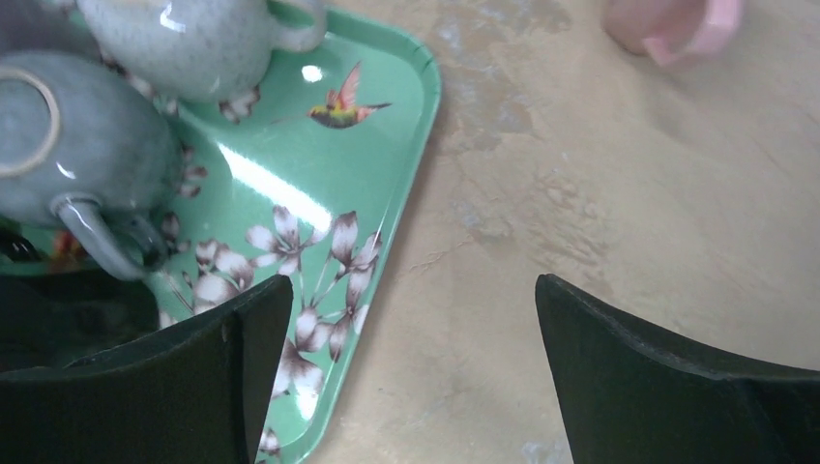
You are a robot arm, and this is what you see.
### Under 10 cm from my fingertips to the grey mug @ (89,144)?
No.

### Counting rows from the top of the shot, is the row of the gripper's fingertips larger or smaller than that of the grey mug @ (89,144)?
Larger.

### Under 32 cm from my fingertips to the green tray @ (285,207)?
Yes.

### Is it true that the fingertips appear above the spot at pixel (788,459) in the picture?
Yes.

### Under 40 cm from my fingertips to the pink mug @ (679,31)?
Yes.

